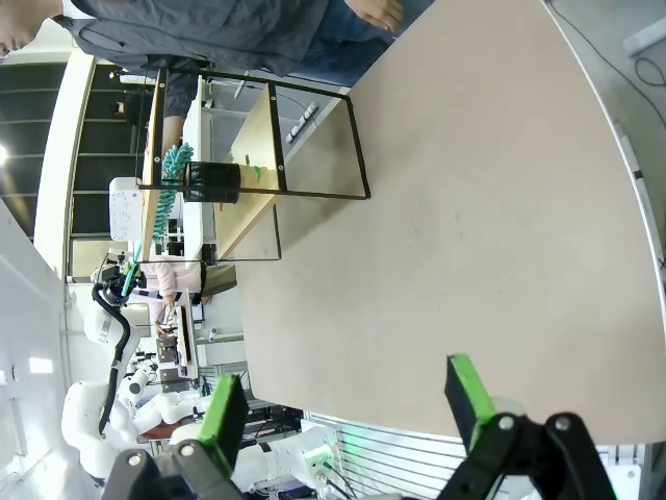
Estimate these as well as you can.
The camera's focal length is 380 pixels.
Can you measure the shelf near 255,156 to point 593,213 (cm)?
51.2 centimeters
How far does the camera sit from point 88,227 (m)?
5.509 meters
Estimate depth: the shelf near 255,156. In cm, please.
61.1 centimeters
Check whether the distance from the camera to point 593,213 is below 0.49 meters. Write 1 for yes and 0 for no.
1
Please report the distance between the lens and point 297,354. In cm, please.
87.5 centimeters
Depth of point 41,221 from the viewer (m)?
4.819 meters
